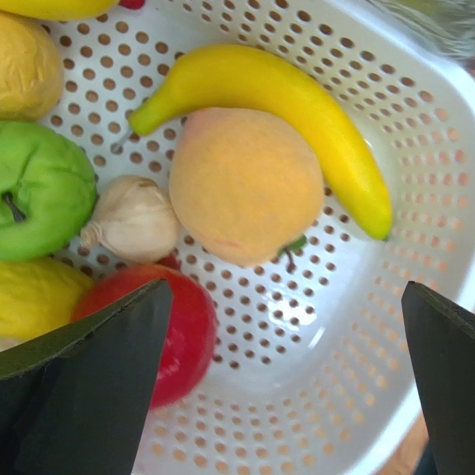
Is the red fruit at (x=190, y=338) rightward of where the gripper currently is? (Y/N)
N
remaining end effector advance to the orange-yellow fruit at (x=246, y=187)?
6.3 cm
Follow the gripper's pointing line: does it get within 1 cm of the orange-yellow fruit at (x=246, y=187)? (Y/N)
N
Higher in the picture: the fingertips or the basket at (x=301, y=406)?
the fingertips
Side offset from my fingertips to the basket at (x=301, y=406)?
0.9 cm right
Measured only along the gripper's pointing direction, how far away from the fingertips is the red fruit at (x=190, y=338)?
1.5 cm
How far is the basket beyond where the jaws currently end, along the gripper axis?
0.9 cm
